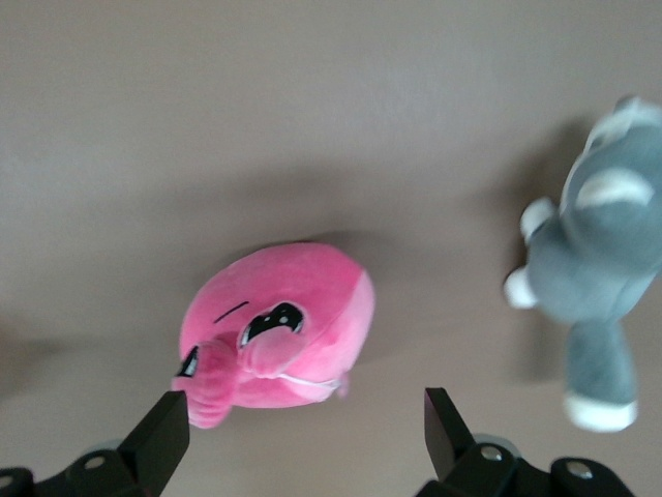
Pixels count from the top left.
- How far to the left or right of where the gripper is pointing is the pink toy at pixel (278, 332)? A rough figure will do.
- left by 2cm
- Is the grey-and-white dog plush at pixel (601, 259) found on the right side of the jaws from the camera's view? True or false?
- true
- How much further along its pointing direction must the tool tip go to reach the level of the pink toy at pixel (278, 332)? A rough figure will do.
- around 9cm
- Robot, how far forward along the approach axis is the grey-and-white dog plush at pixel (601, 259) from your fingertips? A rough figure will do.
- around 14cm
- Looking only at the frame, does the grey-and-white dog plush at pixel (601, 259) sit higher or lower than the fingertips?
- higher
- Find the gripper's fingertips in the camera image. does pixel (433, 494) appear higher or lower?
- lower
